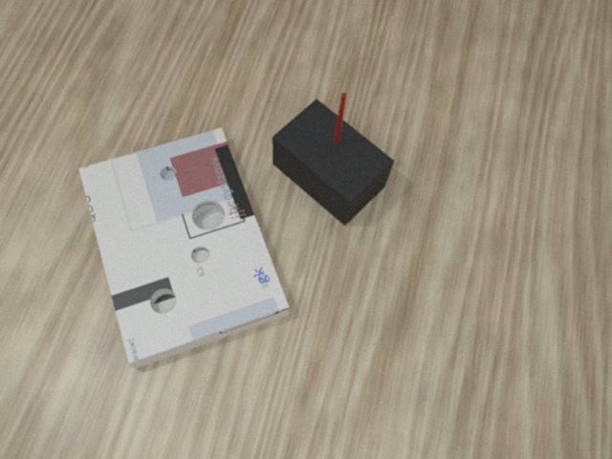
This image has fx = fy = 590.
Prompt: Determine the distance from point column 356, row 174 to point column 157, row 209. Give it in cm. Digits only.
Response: 17

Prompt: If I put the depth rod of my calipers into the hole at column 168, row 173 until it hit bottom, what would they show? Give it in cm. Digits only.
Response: 1

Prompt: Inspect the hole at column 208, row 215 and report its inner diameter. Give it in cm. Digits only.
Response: 3

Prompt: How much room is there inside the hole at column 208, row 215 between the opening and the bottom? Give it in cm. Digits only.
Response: 2

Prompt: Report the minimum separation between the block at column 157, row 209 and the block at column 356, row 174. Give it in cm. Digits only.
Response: 4

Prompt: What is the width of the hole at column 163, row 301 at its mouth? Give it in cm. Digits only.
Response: 2

